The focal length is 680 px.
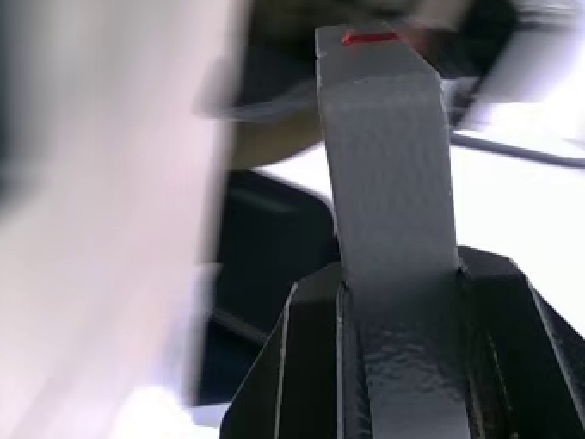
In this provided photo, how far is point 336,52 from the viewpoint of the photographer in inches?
4.20

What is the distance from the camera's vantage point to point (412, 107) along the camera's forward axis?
8.5 cm

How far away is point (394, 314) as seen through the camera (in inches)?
3.56

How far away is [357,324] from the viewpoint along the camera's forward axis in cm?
9.1

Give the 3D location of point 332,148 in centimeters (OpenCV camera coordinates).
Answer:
(0.5, -0.9, 8.7)

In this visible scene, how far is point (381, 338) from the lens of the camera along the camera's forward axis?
0.300 ft

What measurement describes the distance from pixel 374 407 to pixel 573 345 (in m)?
0.032

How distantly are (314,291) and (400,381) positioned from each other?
0.058 feet

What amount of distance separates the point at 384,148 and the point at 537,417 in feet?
0.125

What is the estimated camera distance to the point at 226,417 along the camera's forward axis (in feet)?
0.231

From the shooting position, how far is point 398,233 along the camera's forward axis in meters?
0.088

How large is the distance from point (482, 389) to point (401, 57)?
0.051m

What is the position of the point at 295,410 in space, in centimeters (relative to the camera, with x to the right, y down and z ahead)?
(0.0, 2.0, 6.9)

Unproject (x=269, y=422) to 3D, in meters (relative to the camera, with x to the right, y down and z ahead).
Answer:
(-0.002, 0.021, 0.068)

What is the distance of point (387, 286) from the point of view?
9.0cm

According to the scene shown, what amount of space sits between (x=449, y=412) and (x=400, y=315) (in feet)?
0.057

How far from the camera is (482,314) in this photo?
0.078m
